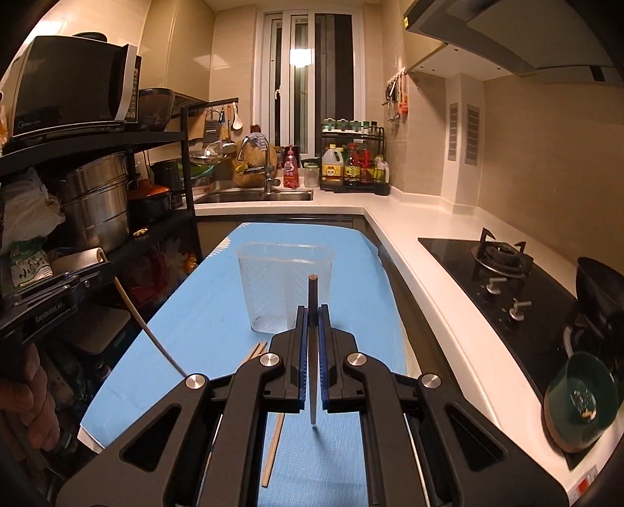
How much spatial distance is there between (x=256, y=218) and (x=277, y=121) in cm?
88.6

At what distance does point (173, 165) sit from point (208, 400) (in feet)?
4.141

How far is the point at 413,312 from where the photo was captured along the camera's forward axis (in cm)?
51.8

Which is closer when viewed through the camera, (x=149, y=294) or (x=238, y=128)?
(x=149, y=294)

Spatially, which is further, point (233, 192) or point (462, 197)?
point (233, 192)

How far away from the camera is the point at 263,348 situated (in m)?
0.377

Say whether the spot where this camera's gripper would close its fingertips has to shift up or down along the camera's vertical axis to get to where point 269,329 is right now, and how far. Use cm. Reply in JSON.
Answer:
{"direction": "down", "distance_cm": 9.8}

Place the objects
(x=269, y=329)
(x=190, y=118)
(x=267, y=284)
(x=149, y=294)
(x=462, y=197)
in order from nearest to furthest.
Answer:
(x=267, y=284) → (x=269, y=329) → (x=149, y=294) → (x=462, y=197) → (x=190, y=118)

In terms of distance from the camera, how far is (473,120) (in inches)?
31.54

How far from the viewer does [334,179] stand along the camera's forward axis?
138.4 centimetres

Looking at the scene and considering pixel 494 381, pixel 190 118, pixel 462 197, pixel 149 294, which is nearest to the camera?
pixel 494 381

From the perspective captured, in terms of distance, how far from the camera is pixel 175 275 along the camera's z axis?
1.036 meters

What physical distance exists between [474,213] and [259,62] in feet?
5.497

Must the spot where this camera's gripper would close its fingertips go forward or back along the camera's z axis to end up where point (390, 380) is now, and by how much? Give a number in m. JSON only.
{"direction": "back", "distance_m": 0.062}

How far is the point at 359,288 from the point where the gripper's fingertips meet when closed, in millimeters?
435

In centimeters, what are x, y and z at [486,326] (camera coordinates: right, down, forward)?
(30.7, 12.5, 32.4)

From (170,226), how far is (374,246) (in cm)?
81.4

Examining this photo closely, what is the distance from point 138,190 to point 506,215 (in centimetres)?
154.4

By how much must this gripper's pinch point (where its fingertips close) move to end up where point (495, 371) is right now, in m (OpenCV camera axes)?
(0.262, 0.128, 0.107)

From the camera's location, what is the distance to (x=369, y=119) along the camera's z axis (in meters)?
1.392

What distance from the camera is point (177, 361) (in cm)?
33.2

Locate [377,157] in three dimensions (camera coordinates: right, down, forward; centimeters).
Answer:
(41.0, -60.9, 136.7)

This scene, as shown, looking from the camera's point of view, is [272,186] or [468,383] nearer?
[468,383]

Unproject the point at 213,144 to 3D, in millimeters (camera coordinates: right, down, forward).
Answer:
(-667, -753, 1402)

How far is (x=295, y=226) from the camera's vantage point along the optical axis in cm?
90.2

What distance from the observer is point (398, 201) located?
1.182 metres

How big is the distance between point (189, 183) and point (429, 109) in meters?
1.217
